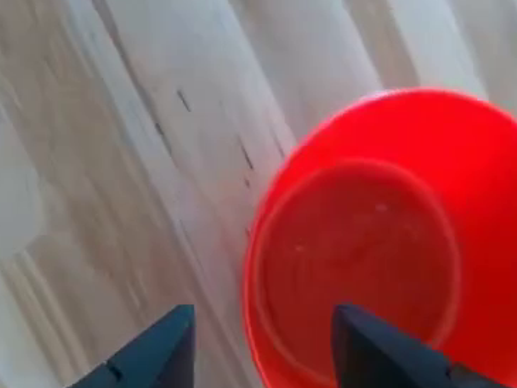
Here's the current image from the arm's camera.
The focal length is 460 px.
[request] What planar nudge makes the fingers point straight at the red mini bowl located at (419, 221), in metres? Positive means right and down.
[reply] (+0.065, -0.001)
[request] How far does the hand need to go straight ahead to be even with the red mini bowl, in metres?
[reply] 0.075
